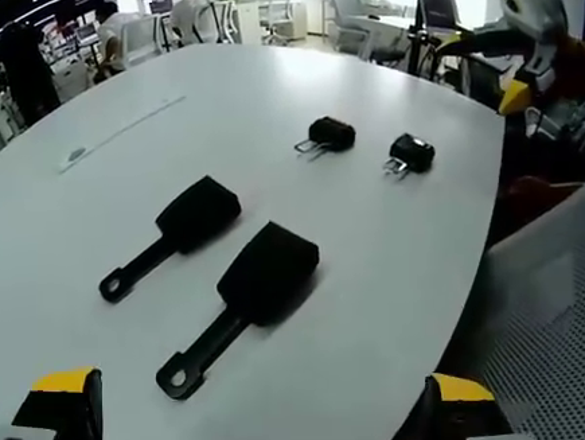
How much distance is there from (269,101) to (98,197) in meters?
0.321

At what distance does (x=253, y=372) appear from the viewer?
0.595ft

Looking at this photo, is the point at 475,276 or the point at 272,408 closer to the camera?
the point at 272,408

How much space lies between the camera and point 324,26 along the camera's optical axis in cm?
384.3

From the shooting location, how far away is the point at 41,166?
0.405m

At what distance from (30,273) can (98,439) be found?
311 millimetres

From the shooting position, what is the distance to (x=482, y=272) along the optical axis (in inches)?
9.51

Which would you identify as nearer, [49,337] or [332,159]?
[49,337]

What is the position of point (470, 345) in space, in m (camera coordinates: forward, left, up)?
(0.199, -0.160, -0.105)

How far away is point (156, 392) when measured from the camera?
0.165 meters

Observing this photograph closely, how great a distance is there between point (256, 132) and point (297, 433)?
0.368 meters

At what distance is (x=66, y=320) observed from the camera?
198 millimetres

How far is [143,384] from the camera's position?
0.169 m

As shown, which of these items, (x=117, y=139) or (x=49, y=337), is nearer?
(x=49, y=337)

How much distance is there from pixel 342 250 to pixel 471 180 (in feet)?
0.732

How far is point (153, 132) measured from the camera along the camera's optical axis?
1.392 ft

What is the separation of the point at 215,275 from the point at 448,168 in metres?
0.318

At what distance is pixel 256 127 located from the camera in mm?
408

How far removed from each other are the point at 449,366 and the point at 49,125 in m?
0.995

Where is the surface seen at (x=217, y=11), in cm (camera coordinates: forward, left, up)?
(234.4, 70.9, 221.7)

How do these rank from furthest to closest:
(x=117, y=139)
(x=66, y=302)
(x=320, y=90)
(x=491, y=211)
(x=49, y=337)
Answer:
(x=320, y=90) → (x=117, y=139) → (x=491, y=211) → (x=66, y=302) → (x=49, y=337)

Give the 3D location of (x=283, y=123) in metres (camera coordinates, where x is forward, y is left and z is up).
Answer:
(0.414, 0.012, 0.146)

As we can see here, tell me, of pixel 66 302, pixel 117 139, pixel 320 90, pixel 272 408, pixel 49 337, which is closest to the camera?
pixel 272 408
